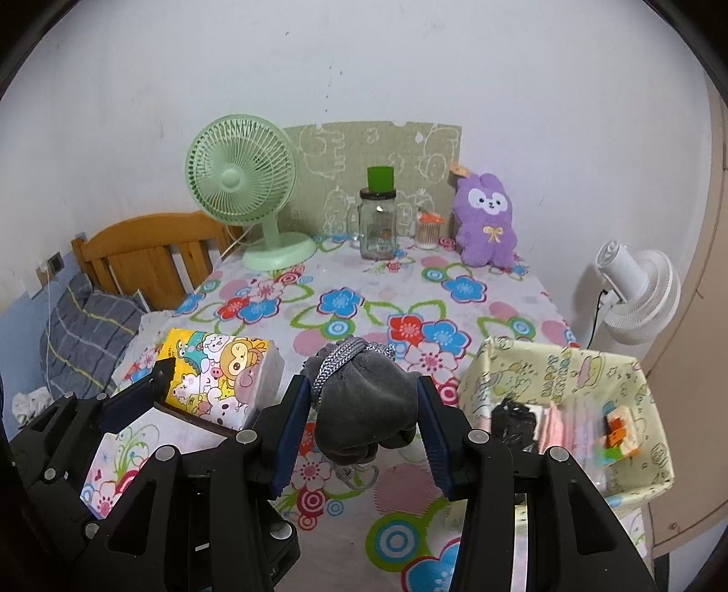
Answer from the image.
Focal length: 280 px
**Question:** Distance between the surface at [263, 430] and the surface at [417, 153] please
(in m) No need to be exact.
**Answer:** The straight-line distance between the surface at [263, 430] and the surface at [417, 153] is 0.64 m.

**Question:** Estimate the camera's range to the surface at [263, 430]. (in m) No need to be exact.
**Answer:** In this image, the depth of the surface at [263, 430] is roughly 0.08 m.

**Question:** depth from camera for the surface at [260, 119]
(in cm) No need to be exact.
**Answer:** Relative to the camera, the surface at [260, 119] sits at a depth of 36 cm.

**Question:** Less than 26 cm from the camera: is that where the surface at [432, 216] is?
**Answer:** no

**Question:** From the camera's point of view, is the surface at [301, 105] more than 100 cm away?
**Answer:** no

